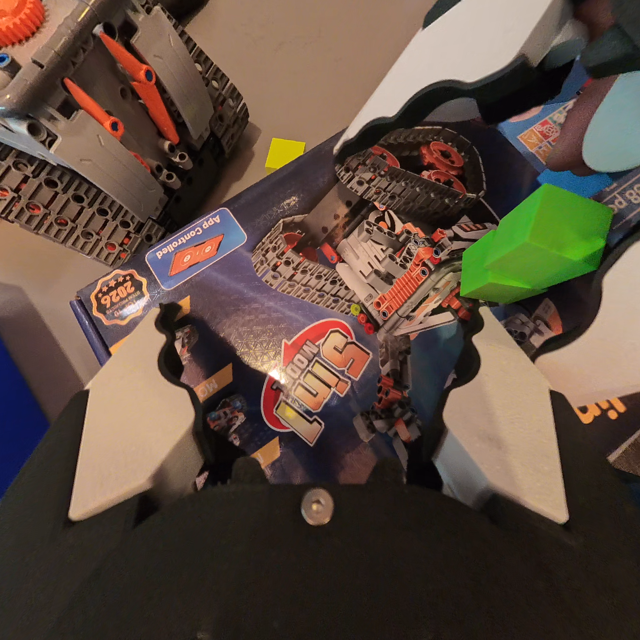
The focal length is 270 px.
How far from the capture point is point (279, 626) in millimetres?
37

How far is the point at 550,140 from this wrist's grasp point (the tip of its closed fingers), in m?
0.163

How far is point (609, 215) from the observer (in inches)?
3.67

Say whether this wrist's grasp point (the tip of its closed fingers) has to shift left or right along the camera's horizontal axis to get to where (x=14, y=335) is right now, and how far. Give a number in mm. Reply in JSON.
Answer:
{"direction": "left", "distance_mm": 224}

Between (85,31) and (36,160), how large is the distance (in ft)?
0.240

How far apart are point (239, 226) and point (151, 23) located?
3.84 inches

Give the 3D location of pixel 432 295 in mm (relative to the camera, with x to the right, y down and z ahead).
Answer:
(59, -13, 140)

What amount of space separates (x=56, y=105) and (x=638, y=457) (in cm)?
193.4

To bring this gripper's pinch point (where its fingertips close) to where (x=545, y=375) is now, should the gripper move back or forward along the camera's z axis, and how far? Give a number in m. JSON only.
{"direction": "back", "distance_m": 0.060}

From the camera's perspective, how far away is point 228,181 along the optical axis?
221mm

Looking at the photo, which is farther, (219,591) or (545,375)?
(545,375)

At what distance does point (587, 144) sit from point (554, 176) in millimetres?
77

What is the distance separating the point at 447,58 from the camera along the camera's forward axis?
92 millimetres

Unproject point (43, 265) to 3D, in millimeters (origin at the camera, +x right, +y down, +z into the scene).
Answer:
(-214, -42, 208)

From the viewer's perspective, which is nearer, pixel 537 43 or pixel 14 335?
pixel 537 43

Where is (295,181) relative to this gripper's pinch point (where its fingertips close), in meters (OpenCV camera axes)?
(-0.014, -0.064, 0.002)

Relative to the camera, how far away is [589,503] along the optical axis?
5.3 centimetres

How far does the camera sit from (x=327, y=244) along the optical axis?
5.74 inches

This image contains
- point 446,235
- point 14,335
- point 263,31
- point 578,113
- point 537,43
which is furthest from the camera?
point 263,31

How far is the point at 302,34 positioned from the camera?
25.0 cm

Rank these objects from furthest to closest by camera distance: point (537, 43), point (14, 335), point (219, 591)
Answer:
point (14, 335), point (537, 43), point (219, 591)

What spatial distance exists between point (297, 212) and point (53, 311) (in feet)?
0.660

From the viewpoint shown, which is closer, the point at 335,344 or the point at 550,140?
the point at 335,344

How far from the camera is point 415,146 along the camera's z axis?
15.7 cm

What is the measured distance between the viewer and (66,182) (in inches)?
5.81

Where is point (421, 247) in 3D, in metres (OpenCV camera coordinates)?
(0.055, -0.039, 0.145)

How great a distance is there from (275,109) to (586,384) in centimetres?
28.1
